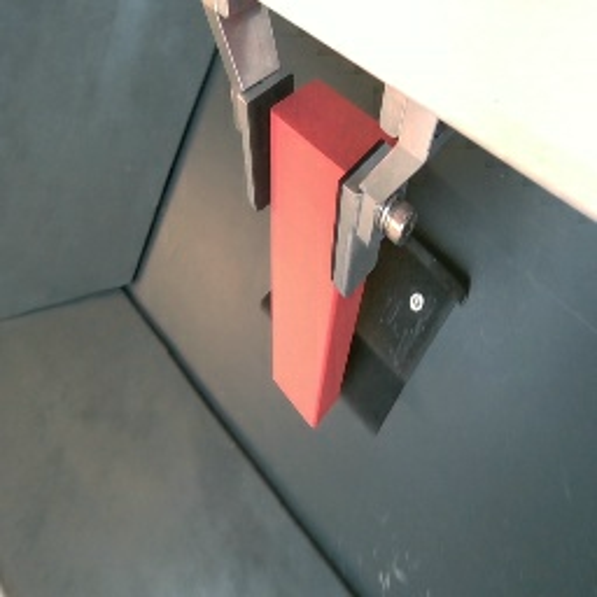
Pixel <572, 141> appears at a camera distance of 6 centimetres.
Comparing pixel <395, 232> with pixel <565, 420>, the object at greater depth is pixel <565, 420>.
Pixel <572, 141> and pixel <89, 185> are 40 centimetres apart.
Measured from the camera, pixel <553, 257> is 24 centimetres away.
The scene depth at pixel <353, 241> is 11 centimetres.
A straight line from pixel <353, 241> to pixel <222, 546> would be 30 centimetres long.
By my estimate, pixel <89, 185> is 36 centimetres from the camera.
